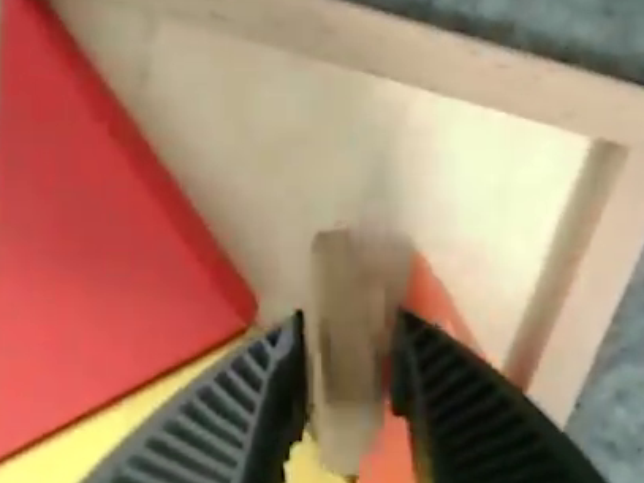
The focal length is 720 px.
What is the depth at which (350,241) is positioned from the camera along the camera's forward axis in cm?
12.5

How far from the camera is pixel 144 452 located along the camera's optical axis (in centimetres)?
9.3

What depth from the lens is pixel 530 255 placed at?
12.9cm

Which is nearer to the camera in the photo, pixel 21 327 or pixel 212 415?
pixel 212 415

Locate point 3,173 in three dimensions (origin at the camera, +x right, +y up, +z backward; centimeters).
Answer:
(-5.3, 1.1, -12.6)

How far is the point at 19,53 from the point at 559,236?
0.311 feet

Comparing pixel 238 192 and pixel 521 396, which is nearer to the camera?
pixel 521 396

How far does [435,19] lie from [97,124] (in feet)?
0.189

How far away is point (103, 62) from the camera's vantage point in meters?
0.122

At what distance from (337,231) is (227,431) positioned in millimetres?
43

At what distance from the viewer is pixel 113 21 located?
119mm

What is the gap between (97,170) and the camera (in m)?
0.123

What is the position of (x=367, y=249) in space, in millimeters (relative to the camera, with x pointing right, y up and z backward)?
(8, -1, -131)

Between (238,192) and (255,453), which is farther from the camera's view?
(238,192)

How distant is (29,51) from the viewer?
117mm

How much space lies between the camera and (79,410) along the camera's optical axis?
0.143 m

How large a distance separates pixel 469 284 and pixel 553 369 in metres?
0.022

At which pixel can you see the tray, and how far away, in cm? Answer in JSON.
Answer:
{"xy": [306, 22], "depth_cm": 11.1}
